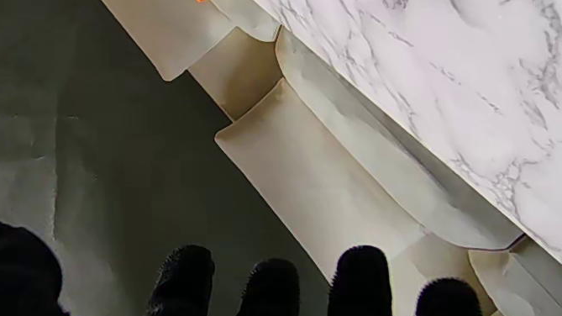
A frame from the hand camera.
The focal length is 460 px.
[request] what is distance between the surface at (194,76) and the surface at (413,186)
[reply] roughly 37.4 cm
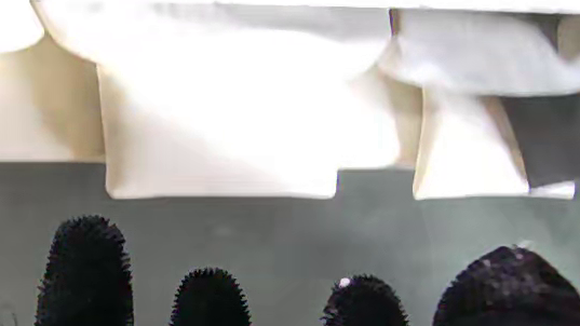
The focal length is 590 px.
[request] what is distance between the surface at (198,15) and the surface at (403,204)
[reply] roughly 37.4 cm
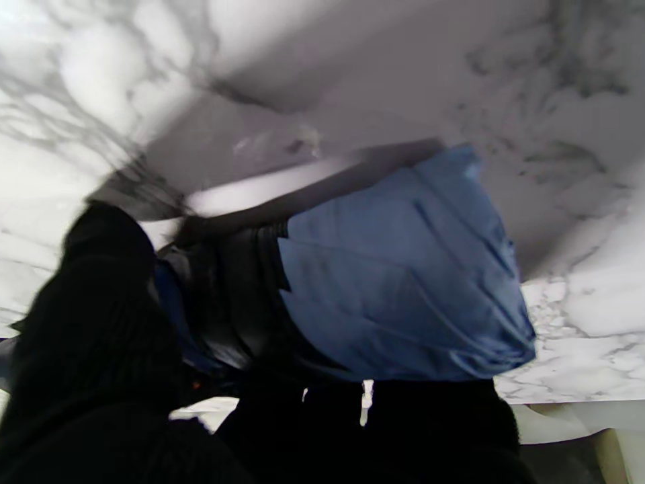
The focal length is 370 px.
[request] what is distance between the surface at (528,172) and the surface at (296,126)
[reply] roughly 5.8 cm
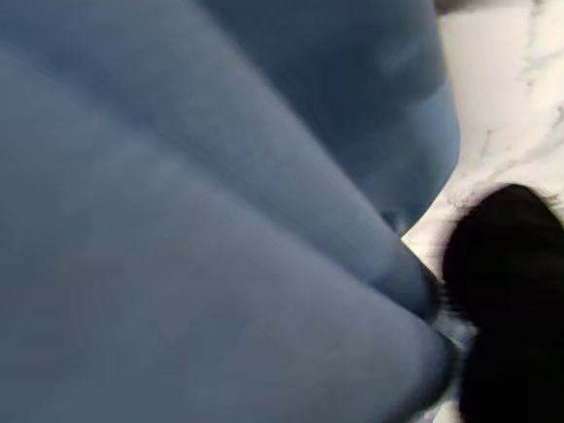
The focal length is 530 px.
[request] what is distance between the surface at (475,137) and the surface at (499,168)
[reply] roughly 3.9 cm
